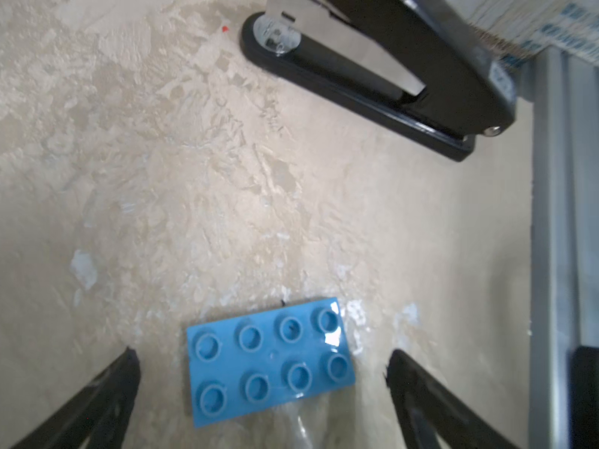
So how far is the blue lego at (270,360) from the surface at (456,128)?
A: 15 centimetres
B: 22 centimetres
A
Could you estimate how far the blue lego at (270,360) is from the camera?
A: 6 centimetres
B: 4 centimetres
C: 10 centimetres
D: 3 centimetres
C
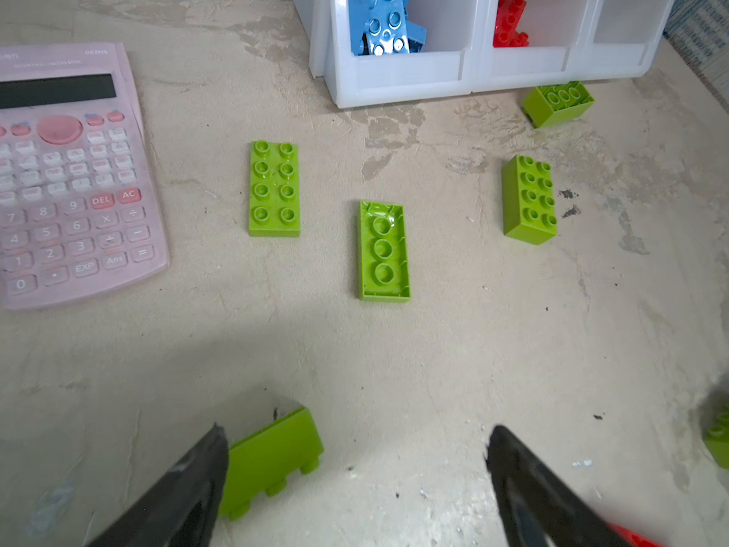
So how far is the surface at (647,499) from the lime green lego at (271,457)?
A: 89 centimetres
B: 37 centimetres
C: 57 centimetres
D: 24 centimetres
D
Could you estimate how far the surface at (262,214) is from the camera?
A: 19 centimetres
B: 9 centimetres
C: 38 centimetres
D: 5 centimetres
A
